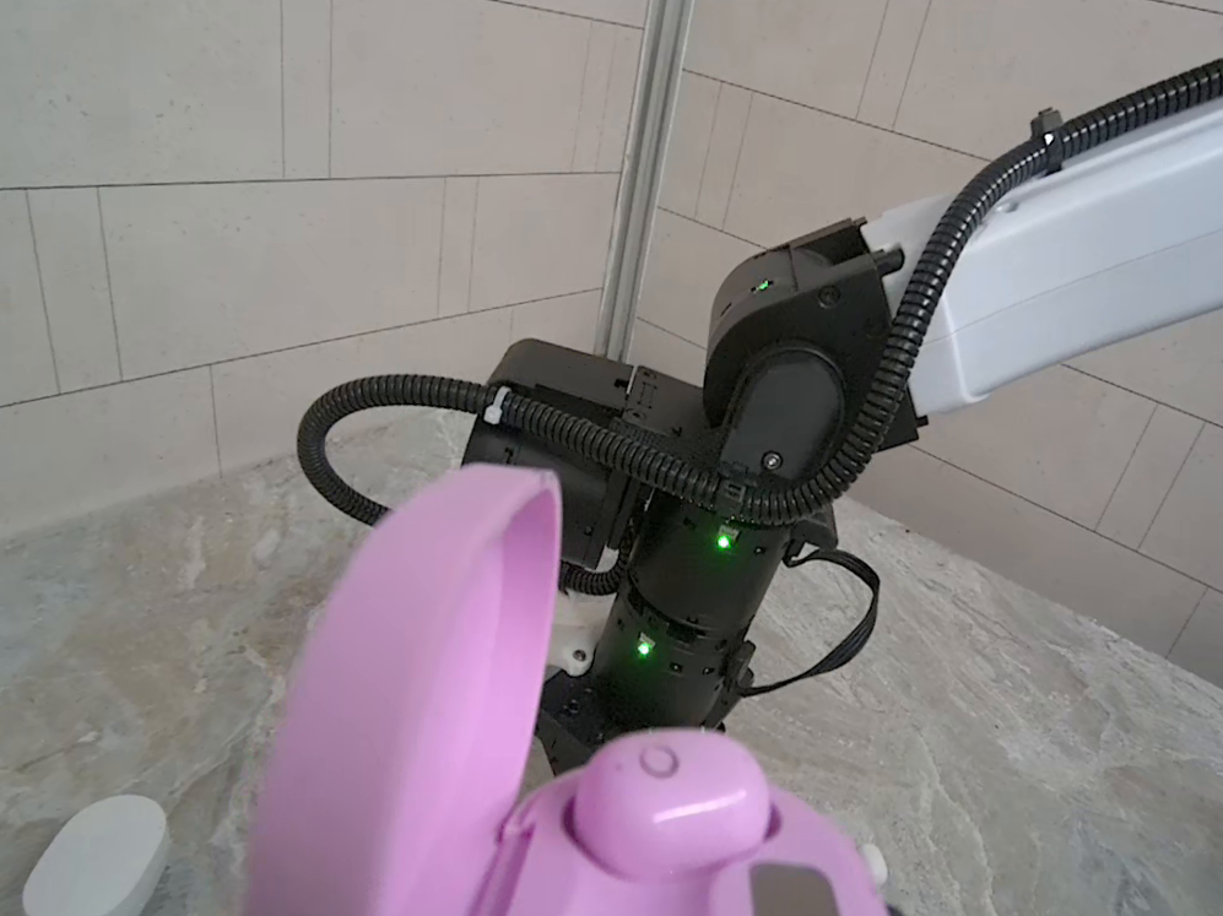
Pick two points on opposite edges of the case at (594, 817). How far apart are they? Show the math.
Actual span ≈ 5.5 cm
Edges: (252, 817), (824, 817)
Apparent span = 824 - 252 = 572 px
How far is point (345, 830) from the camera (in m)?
0.06
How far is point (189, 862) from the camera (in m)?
0.35
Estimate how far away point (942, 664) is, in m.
0.60
